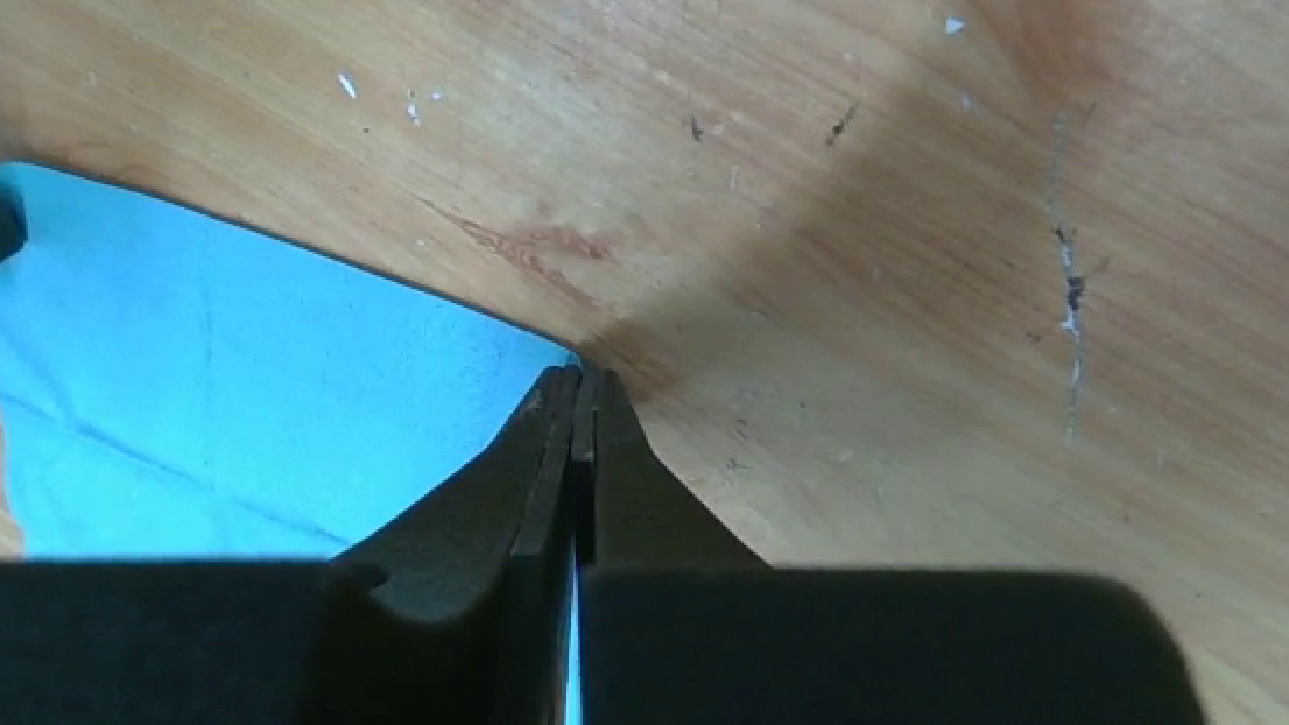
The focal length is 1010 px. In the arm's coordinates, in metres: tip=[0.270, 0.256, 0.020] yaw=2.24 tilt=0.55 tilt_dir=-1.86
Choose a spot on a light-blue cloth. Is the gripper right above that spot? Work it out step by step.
Light-blue cloth: pixel (243, 390)
Where the gripper would land: (589, 383)
Offset right in the picture ≈ -0.066 m
Offset up in the picture ≈ -0.016 m
Picture right, in the arm's axes = (cos(yaw), sin(yaw)) = (cos(2.24), sin(2.24)) = (-0.620, 0.784)
Picture up, in the arm's axes = (-sin(yaw), cos(yaw)) = (-0.784, -0.620)
Move = offset right × picture right + offset up × picture up = -0.066 × (-0.620, 0.784) + (-0.016) × (-0.784, -0.620) = (0.053, -0.042) m
Goal = tip + move = (0.270, 0.256) + (0.053, -0.042) = (0.323, 0.214) m
Length of the move = √(0.053² + (-0.042)²) = 0.068 m
Lined up (within 0.02 m)? 0.068 ≥ 0.02, so no
